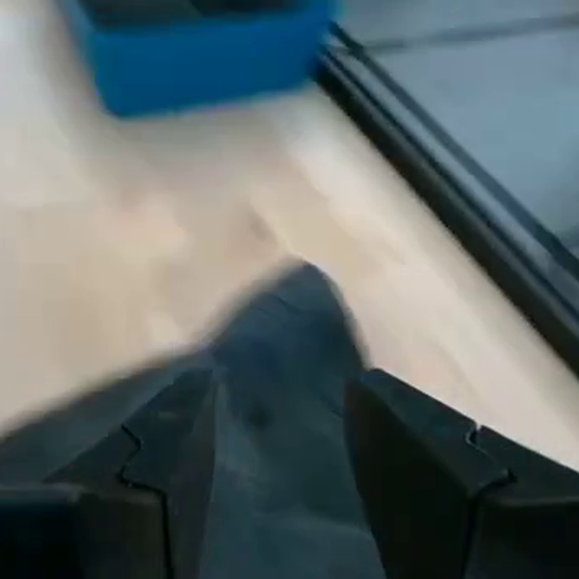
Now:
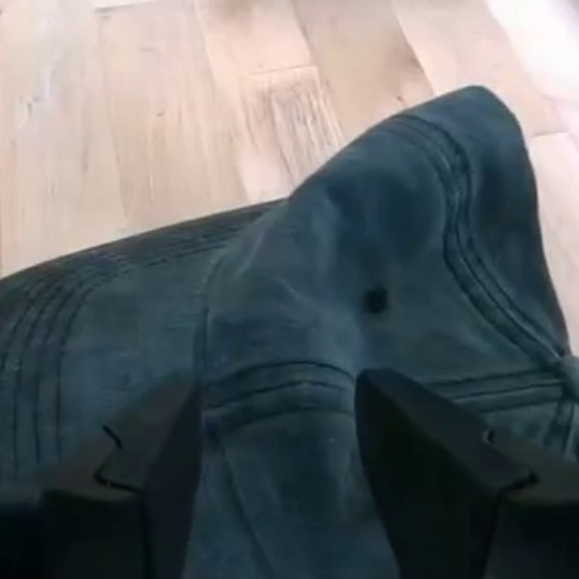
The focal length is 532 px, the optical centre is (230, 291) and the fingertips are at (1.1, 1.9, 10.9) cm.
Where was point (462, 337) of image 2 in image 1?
[319, 433]
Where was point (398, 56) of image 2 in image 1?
[251, 225]
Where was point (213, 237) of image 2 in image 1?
[145, 376]
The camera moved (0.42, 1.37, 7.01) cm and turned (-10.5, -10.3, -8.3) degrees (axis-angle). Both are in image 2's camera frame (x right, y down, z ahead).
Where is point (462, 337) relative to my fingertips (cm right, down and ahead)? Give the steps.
Same point in image 1: (319, 433)
Lens distortion: small
Corrected for the turn = (319, 433) rotated by (10.5, 10.3, 8.3) degrees = (401, 355)
Parallax in x = 401 − 462 = -61 px
Pixels from centre = 401 − 230 = 171 px
Depth = (focal length × move right − pixels from centre × move ahead) ÷ parallax = (532 × 0.42 − 171 × 7.01) ÷ (-61) = (223.44 − 1198.71) ÷ (-61) = -975.27 ÷ (-61) = 16.0 cm
Right of the camera = (x − centre x) × depth ÷ focal length = (462 − 230) × 16.0 ÷ 532 = 7.0 cm
Down from the camera = (y − centre y) × depth ÷ focal length = (337 − 291) × 16.0 ÷ 532 = 1.4 cm
From the fingertips = (right, down, depth) − fingertips = (7.0, 1.4, 16.0) − (1.1, 1.9, 10.9) = (5.9, -0.5, 5.1) cm
Would closing now pinch that exact spot? no
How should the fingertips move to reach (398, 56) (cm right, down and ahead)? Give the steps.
Same point in image 1: (251, 225)
Lens distortion: small
Corrected for the turn = (251, 225) rotated by (10.5, 10.3, 8.3) degrees = (369, 131)
Parallax in y = 131 − 56 = 75 px
Pixels from centre = 131 − 291 = -160 px
Depth = (focal length × move down − pixels from centre × move ahead) ÷ parallax = (532 × 1.37 − (-160) × 7.01) ÷ 75 = (728.84 − (-1121.6)) ÷ 75 = 1850.44 ÷ 75 = 24.7 cm
Right of the camera = (x − centre x) × depth ÷ focal length = (398 − 230) × 24.7 ÷ 532 = 7.8 cm
Down from the camera = (y − centre y) × depth ÷ focal length = (56 − 291) × 24.7 ÷ 532 = -10.9 cm
From the fingertips = (right, down, depth) − fingertips = (7.8, -10.9, 24.7) − (1.1, 1.9, 10.9) = (6.7, -12.8, 13.8) cm
Would closing now pinch that exact spot? no
